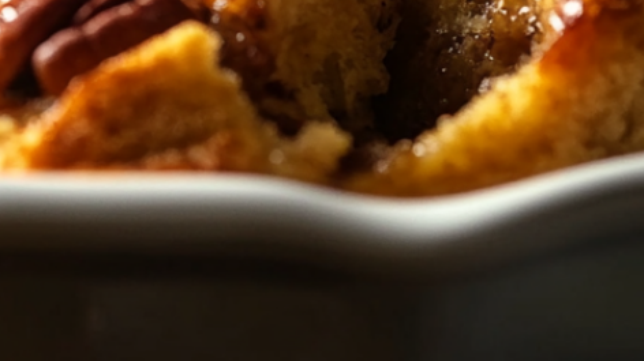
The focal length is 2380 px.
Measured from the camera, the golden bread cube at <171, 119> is 21.1 centimeters away.
